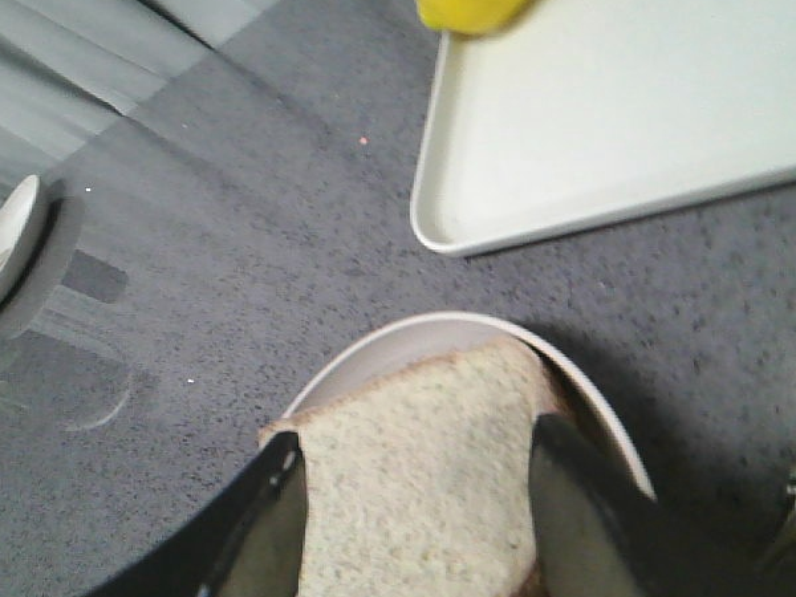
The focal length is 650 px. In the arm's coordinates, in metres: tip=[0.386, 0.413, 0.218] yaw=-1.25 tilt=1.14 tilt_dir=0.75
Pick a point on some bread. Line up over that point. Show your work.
Bread: at (421, 541)
Going straight down, the gripper lands at: (674, 562)
Gap right in the image ≈ -0.053 m
Gap up in the image ≈ 0.007 m
Image right, in the arm's axes = (cos(yaw), sin(yaw)) = (cos(-1.25), sin(-1.25)) = (0.315, -0.949)
Image up, in the arm's axes = (-sin(yaw), cos(yaw)) = (0.949, 0.315)
Move = gap right · image right + gap up · image up = -0.053 · (0.315, -0.949) + 0.007 · (0.949, 0.315) = (-0.010, 0.053) m
Target = tip + move = (0.386, 0.413) + (-0.010, 0.053) = (0.376, 0.466) m
Distance to move = √((-0.010)² + 0.053²) = 0.054 m
Lined up before moving (within 0.02 m)? 0.054 ≥ 0.02, so no
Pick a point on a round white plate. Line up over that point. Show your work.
Round white plate: at (411, 338)
Going straight down, the gripper lands at: (674, 562)
Gap right in the image ≈ -0.073 m
Gap up in the image ≈ 0.090 m
Image right, in the arm's axes = (cos(yaw), sin(yaw)) = (cos(-1.25), sin(-1.25)) = (0.315, -0.949)
Image up, in the arm's axes = (-sin(yaw), cos(yaw)) = (0.949, 0.315)
Move = gap right · image right + gap up · image up = -0.073 · (0.315, -0.949) + 0.090 · (0.949, 0.315) = (0.062, 0.098) m
Target = tip + move = (0.386, 0.413) + (0.062, 0.098) = (0.448, 0.511) m
Distance to move = √(0.062² + 0.098²) = 0.116 m
Lined up before moving (within 0.02 m)? 0.116 ≥ 0.02, so no
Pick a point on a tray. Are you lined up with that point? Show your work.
Tray: at (621, 104)
Going straight down, the gripper lands at: (674, 562)
Gap right in the image ≈ 0.021 m (measured parallel to the ground, though from here the point appears left of the landing spot)
Gap up in the image ≈ 0.166 m
Image right, in the arm's axes = (cos(yaw), sin(yaw)) = (cos(-1.25), sin(-1.25)) = (0.315, -0.949)
Image up, in the arm's axes = (-sin(yaw), cos(yaw)) = (0.949, 0.315)
Move = gap right · image right + gap up · image up = 0.021 · (0.315, -0.949) + 0.166 · (0.949, 0.315) = (0.164, 0.032) m
Target = tip + move = (0.386, 0.413) + (0.164, 0.032) = (0.550, 0.445) m
Distance to move = √(0.164² + 0.032²) = 0.167 m
Lined up (within 0.02 m)? 0.167 ≥ 0.02, so no
